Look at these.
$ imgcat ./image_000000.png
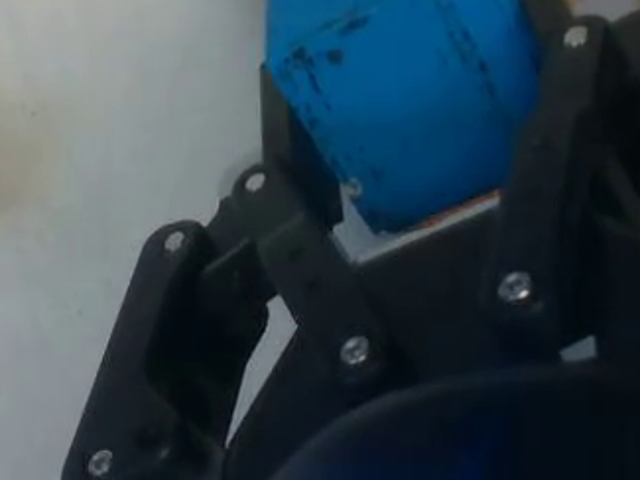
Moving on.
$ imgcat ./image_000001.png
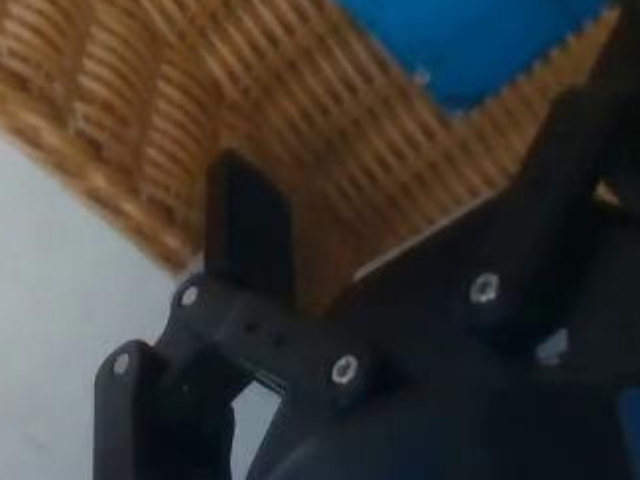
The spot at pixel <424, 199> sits 14in from the camera.
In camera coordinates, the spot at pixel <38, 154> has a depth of 11in.
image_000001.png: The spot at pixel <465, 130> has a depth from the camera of 13in.
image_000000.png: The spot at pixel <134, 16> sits 17in from the camera.
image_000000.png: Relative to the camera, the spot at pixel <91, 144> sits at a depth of 18in.
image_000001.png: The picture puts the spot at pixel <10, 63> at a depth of 11in.
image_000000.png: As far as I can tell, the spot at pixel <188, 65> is 18in from the camera.
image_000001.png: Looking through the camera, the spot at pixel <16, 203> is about 15in away.
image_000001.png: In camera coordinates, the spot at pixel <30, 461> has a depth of 17in.
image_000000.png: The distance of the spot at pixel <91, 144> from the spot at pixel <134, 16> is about 2in.
